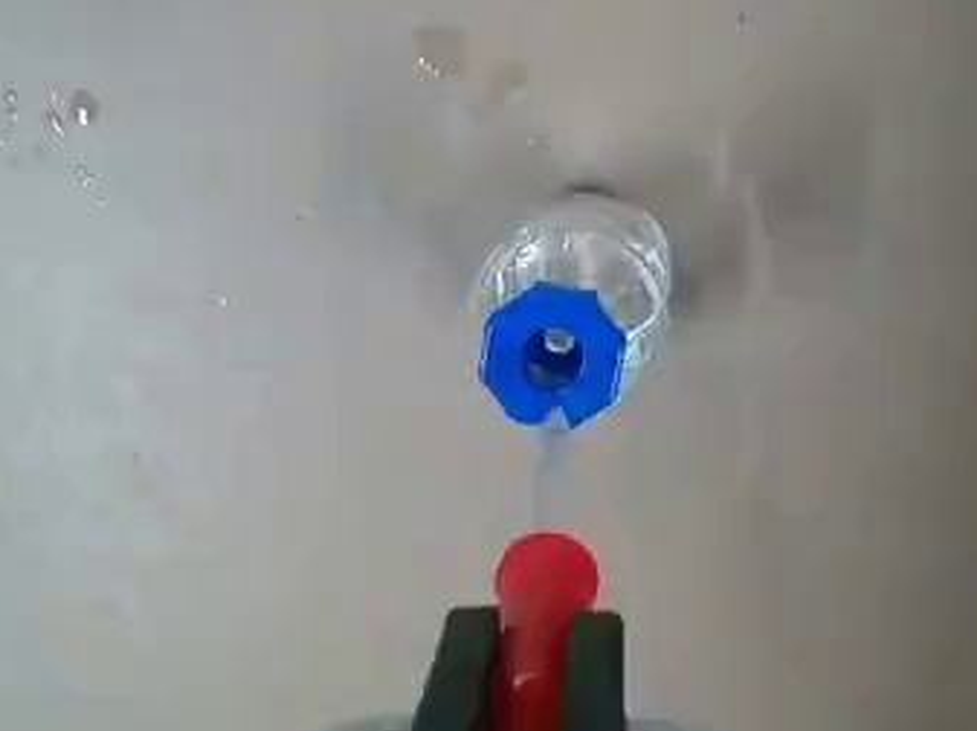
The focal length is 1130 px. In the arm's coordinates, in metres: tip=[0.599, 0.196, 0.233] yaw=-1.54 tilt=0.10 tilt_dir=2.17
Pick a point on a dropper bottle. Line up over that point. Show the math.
Dropper bottle: at (572, 311)
Spot straight below the gripper: (610, 410)
Error right in the image ≈ -0.009 m
Error up in the image ≈ 0.024 m
Image right, in the arm's axes = (cos(yaw), sin(yaw)) = (cos(-1.54), sin(-1.54)) = (0.031, -1.000)
Image up, in the arm's axes = (-sin(yaw), cos(yaw)) = (1.000, 0.031)
Move = error right × image right + error up × image up = -0.009 × (0.031, -1.000) + 0.024 × (1.000, 0.031) = (0.024, 0.010) m
Target = tip + move = (0.599, 0.196) + (0.024, 0.010) = (0.623, 0.206) m
Distance to move = √(0.024² + 0.010²) = 0.026 m
Lined up before moving (within 0.02 m)? 0.026 ≥ 0.02, so no
